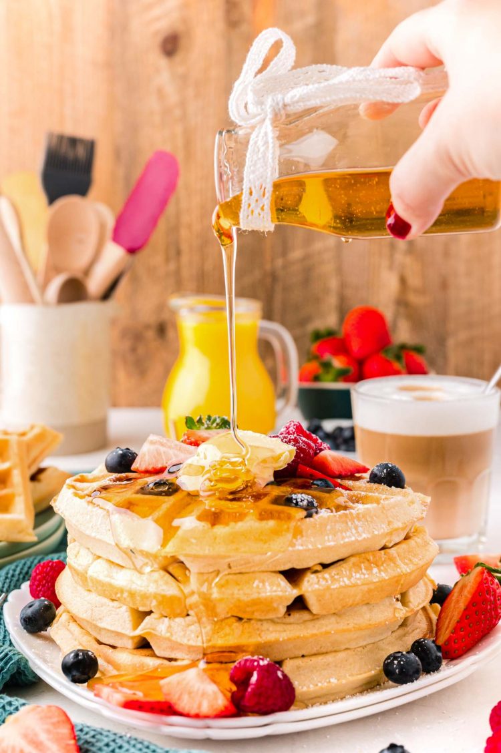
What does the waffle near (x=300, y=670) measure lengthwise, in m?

~0.18 m

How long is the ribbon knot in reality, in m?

~0.10 m

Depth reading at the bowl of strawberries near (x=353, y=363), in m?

~1.12 m

